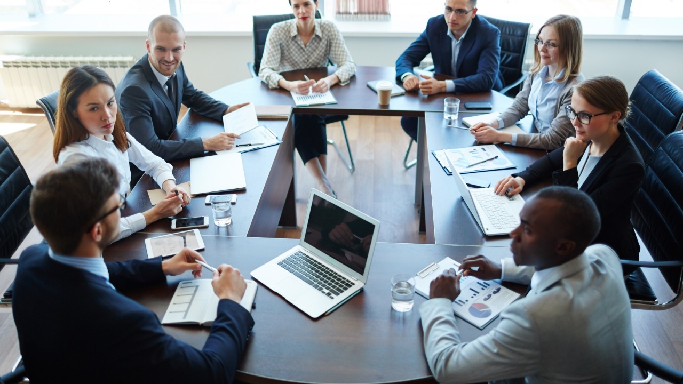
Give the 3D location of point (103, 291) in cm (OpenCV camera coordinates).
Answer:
(-56, 23, 126)

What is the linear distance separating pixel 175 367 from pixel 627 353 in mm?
1122

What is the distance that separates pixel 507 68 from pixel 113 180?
3142 mm

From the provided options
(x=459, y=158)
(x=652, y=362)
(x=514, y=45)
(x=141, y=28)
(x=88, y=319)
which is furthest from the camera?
(x=141, y=28)

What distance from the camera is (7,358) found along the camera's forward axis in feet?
7.88

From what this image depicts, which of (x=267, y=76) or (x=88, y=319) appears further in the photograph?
(x=267, y=76)

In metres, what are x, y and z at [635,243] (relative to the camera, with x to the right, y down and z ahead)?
(1.14, 0.20, 2.09)

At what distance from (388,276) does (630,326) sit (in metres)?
0.69

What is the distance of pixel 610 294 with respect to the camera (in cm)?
133

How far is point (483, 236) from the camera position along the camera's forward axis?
6.37 ft

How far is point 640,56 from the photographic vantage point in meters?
4.54

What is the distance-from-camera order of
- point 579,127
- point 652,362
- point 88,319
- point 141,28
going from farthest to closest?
point 141,28
point 579,127
point 652,362
point 88,319

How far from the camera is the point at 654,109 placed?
2611mm

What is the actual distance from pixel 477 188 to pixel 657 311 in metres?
1.28

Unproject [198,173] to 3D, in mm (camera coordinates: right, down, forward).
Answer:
(-625, -81, 2357)

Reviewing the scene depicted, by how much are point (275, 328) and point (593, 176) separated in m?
1.31

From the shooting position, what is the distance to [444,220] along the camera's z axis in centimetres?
205

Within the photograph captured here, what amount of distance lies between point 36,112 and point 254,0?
2.26 metres

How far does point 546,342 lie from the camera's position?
1279mm

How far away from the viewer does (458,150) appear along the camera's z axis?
8.38 ft

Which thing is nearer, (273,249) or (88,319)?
(88,319)

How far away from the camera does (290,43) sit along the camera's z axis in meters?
3.56

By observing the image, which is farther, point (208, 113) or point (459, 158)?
point (208, 113)
